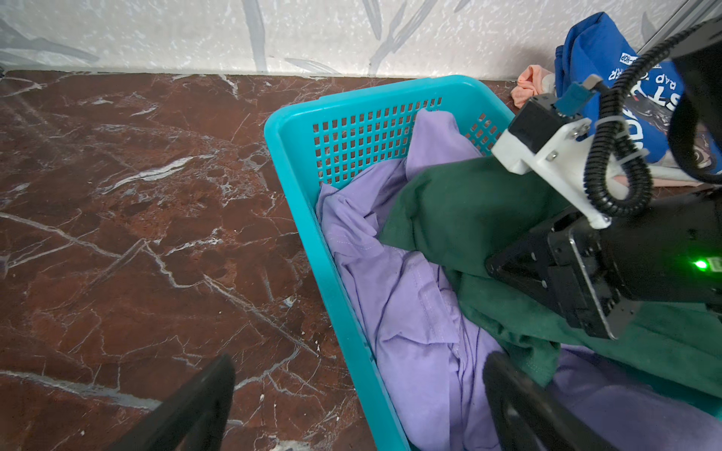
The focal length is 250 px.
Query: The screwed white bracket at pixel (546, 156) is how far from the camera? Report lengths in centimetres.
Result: 16.6 centimetres
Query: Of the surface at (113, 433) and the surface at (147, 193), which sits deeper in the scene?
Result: the surface at (147, 193)
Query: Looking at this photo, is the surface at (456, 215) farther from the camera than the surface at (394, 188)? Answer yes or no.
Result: no
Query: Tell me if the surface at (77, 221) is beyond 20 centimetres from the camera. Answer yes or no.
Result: yes
